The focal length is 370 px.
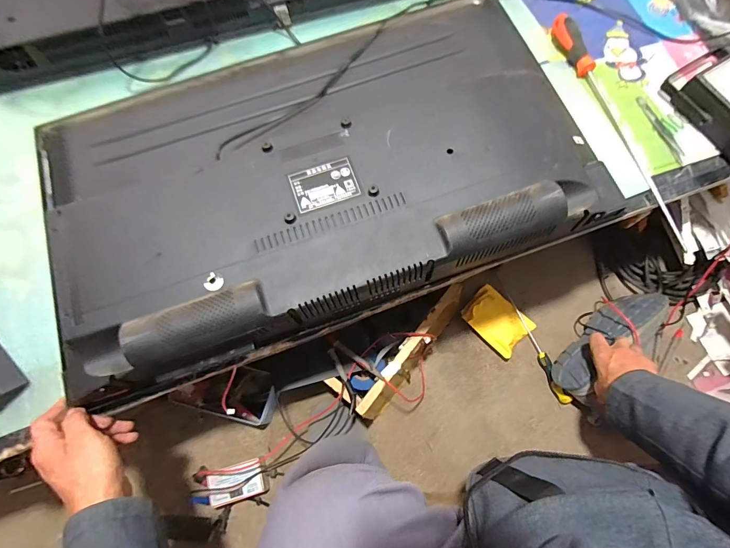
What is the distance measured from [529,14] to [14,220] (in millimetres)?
825

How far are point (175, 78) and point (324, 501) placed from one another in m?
0.628

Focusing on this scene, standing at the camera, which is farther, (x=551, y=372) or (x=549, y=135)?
(x=551, y=372)

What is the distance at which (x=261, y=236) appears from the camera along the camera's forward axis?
429 mm

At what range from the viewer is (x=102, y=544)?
1.118 ft

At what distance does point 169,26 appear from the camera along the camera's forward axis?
0.587m

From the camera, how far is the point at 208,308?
15.47 inches

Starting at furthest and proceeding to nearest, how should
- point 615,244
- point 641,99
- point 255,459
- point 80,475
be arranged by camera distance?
point 615,244 > point 255,459 > point 641,99 > point 80,475

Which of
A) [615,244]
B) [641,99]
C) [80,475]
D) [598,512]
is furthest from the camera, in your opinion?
[615,244]

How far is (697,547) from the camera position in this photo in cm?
25.4

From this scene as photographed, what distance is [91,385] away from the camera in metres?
0.416

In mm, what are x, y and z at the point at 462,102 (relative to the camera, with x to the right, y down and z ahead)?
(122, -211, 467)

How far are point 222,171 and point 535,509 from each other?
1.558 ft

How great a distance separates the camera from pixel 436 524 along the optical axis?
305 mm

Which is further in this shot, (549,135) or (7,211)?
(7,211)

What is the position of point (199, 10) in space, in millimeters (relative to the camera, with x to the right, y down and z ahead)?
(-243, -389, 587)

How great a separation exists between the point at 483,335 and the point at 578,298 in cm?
21.8

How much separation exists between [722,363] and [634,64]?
1.879 ft

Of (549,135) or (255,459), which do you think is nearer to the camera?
(549,135)

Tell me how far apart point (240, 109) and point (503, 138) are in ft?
1.134

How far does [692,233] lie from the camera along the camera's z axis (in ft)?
2.057

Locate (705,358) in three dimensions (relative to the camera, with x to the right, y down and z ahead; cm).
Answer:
(65.8, 16.4, 68.5)

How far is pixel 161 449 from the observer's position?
71.2 centimetres
